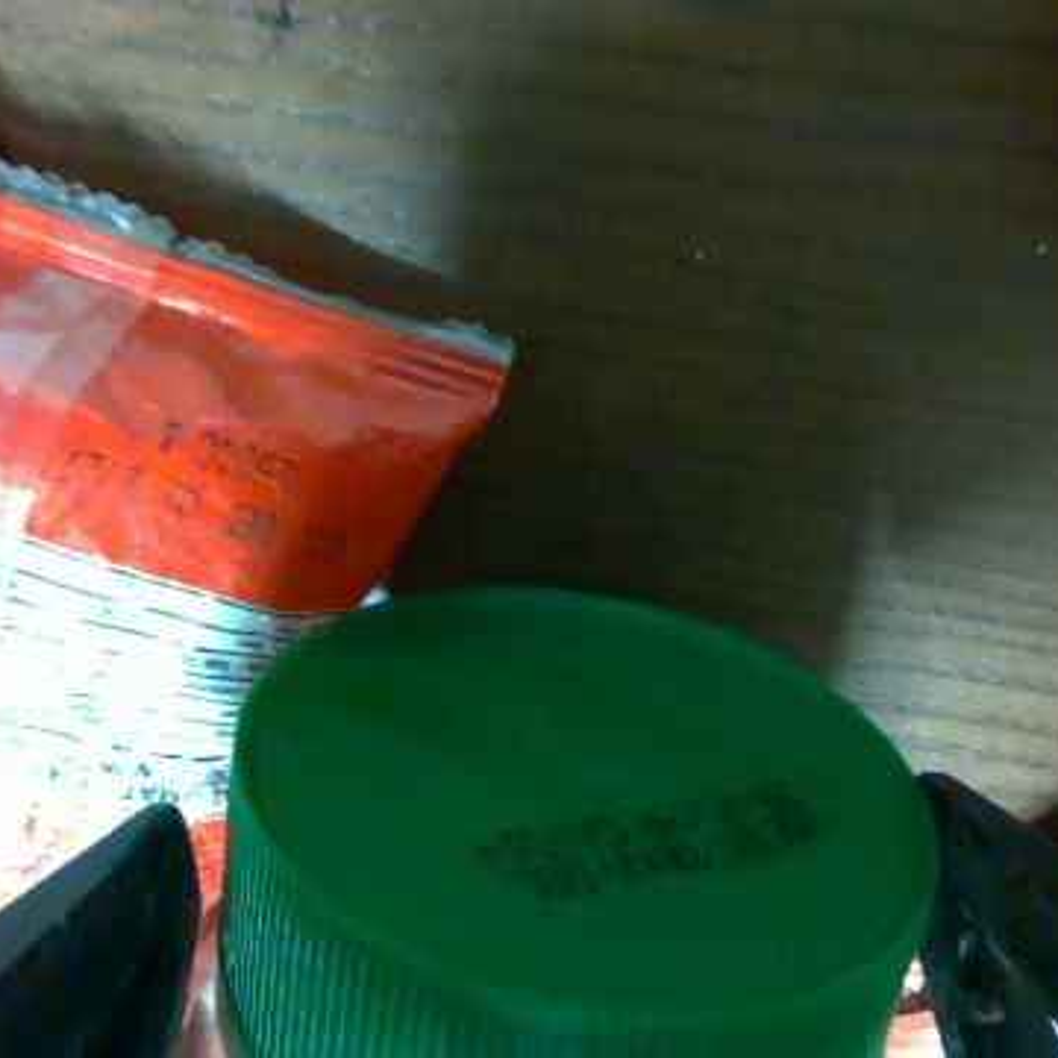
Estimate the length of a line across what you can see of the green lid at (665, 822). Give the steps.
True size ≈ 5.9 cm
Opposite edges: (236, 822), (933, 822)
Apparent size = 933 - 236 = 697 px
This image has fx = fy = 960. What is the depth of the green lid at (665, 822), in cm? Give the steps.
Depth = focal length · true size / apparent size = 960 · 5.9 / 697 = 8.1 cm
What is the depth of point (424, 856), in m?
0.074
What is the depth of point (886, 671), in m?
0.123
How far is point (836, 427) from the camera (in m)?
0.113
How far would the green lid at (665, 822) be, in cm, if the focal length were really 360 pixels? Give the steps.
Depth = focal length · true size / apparent size = 360 · 5.9 / 697 = 3.0 cm
